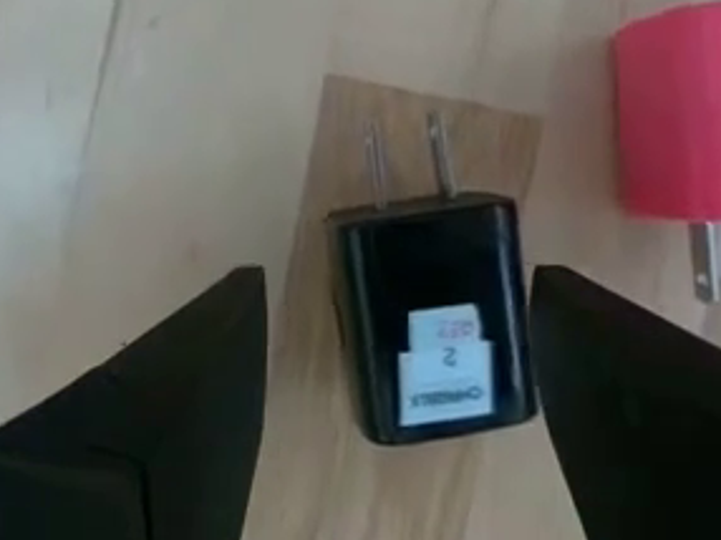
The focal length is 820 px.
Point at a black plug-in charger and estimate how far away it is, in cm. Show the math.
Position in the image: (424, 251)
Edge pixels: (335, 288), (521, 268)
Size in pixels = √((521 - 335)² + (288 - 268)²) = 187 px
Physical size ≈ 3.2 cm
Depth = focal length × physical size / size in pixels = 820 × 3.2 / 187 = 14.0 cm
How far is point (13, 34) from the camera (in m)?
0.159
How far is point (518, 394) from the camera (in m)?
0.137
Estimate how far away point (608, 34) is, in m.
0.173
